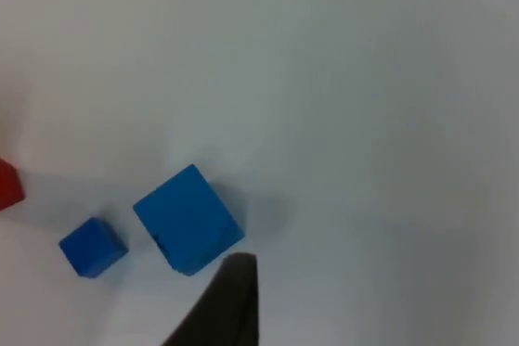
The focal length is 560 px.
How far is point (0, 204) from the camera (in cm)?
41.0
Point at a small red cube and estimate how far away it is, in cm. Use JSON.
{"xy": [1, 185], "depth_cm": 39.8}
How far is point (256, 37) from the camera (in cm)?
45.7
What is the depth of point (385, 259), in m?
0.39
